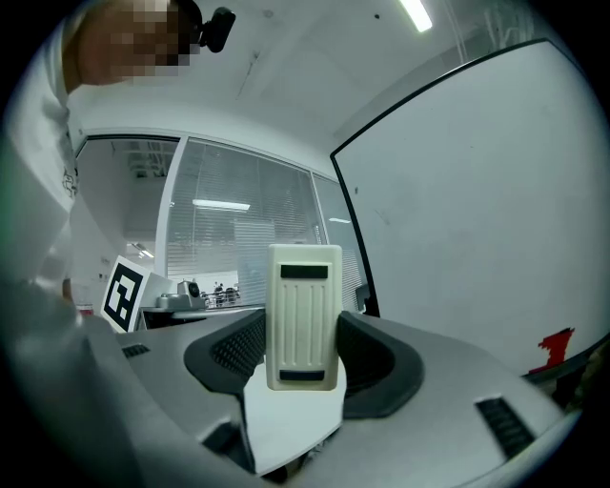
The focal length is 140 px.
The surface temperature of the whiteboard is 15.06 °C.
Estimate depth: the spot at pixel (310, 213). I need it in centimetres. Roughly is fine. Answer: ~135 cm
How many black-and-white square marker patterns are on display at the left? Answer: Just one
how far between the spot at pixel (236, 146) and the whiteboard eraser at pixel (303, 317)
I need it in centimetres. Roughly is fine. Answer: ~140 cm
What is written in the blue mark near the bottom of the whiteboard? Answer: The mark near the bottom of the whiteboard is red, not blue.
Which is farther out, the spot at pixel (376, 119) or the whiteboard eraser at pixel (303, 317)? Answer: The spot at pixel (376, 119)
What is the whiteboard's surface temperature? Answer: 15.06 °C
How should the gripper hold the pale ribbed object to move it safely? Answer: Grip both long sides gently
